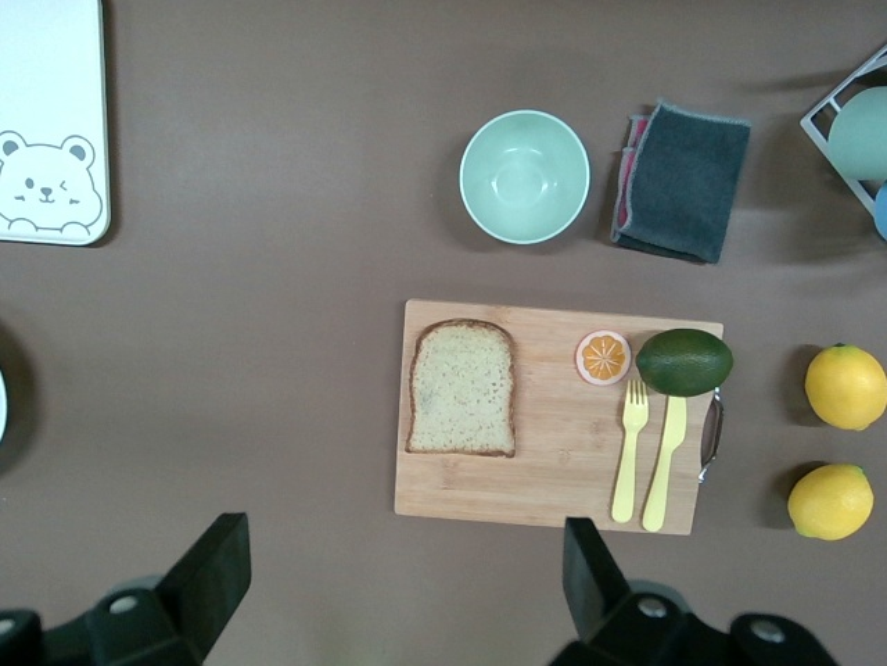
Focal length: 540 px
Q: Cropping away the half of the image with the orange slice near column 602, row 353, which half would be kept, right or left?
Options: left | right
A: left
Q: If the camera swivels sideways, in which direction, left or right, does the orange slice near column 602, row 353 get centred before it is lost?
Options: right | left
A: right
